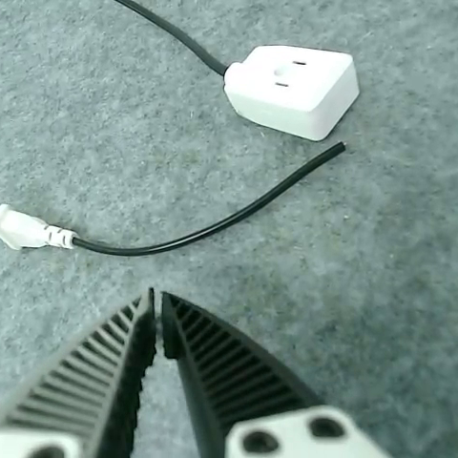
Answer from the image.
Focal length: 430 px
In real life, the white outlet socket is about 5.2 cm long.
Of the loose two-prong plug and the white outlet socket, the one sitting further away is the loose two-prong plug.
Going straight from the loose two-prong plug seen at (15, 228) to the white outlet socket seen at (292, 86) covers 14.0 cm.
